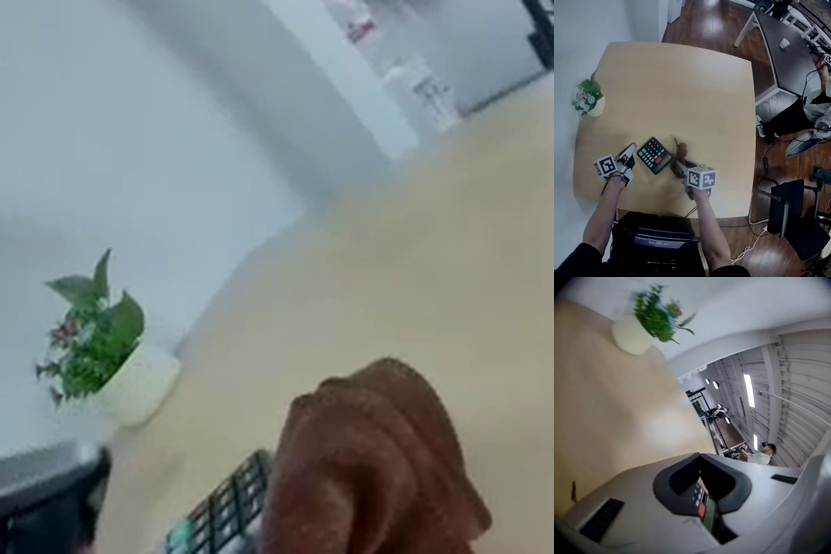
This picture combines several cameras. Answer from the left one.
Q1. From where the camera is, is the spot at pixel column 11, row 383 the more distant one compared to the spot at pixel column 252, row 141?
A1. Nope.

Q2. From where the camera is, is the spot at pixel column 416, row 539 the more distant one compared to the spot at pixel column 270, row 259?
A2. Nope.

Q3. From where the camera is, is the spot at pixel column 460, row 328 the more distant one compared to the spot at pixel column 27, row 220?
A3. Nope.

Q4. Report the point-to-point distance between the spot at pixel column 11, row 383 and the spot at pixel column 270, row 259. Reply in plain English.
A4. Close to 478mm.

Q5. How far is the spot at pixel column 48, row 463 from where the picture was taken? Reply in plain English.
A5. Approximately 219mm.

